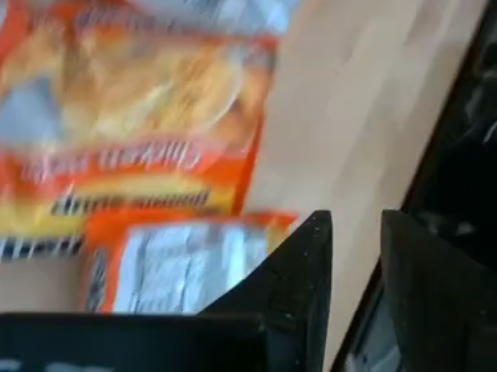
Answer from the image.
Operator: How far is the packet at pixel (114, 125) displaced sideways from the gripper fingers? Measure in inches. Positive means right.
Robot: -3.7
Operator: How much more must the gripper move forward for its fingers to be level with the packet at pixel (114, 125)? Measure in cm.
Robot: 7.4
